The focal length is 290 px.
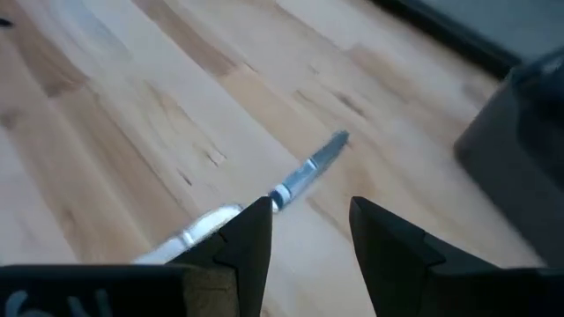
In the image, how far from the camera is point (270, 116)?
0.271m

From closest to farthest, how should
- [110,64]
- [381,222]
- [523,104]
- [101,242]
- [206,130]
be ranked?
[381,222] → [523,104] → [101,242] → [206,130] → [110,64]

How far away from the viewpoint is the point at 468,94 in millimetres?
290

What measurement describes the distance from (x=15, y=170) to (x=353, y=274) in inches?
11.29

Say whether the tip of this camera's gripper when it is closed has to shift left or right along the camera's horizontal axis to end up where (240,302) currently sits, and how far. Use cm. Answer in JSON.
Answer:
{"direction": "left", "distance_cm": 2.1}

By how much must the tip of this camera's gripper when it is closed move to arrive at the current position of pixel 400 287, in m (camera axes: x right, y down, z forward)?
(0.016, 0.012, -0.041)

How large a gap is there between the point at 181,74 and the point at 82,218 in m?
0.160

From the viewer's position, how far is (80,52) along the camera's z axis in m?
0.303

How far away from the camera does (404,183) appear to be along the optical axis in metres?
0.241

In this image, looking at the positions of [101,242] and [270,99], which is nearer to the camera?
[101,242]

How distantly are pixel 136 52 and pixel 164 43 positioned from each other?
0.101ft

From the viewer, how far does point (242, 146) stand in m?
0.255

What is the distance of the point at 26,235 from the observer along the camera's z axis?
8.37 inches

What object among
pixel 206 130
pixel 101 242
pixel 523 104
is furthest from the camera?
pixel 206 130

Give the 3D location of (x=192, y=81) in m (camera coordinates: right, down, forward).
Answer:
(-0.096, -0.078, 0.289)

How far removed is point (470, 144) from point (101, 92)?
13.40 inches

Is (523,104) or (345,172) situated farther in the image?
(345,172)

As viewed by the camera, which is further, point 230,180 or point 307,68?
point 307,68

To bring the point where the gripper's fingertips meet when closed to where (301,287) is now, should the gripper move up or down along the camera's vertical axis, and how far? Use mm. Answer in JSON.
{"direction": "down", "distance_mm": 72}

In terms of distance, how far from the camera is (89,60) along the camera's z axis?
298mm

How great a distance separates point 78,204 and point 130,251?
61mm

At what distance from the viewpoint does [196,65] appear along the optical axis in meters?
0.299

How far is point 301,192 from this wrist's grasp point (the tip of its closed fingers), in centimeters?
12.7

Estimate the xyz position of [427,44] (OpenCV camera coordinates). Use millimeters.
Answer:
(159, -130, 324)

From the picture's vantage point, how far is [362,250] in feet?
0.299

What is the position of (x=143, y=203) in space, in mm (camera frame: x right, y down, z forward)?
(-115, 36, 227)

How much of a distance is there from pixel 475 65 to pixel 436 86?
0.060 meters
